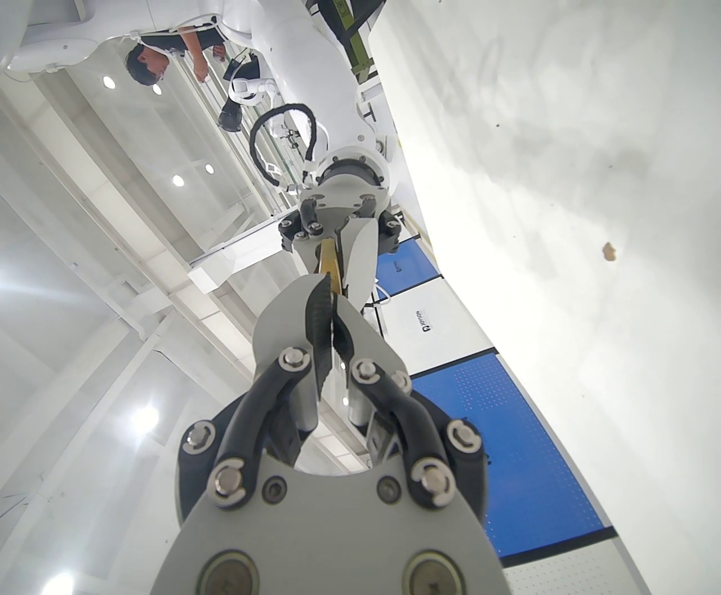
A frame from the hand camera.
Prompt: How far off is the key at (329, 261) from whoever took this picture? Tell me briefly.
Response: 153 millimetres from the camera.

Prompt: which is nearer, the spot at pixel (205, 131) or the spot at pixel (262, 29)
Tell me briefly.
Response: The spot at pixel (262, 29) is the nearer one.

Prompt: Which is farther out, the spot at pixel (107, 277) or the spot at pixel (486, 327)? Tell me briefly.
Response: The spot at pixel (107, 277) is farther.

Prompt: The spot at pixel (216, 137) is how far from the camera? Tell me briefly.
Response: It's roughly 5044 millimetres from the lens.

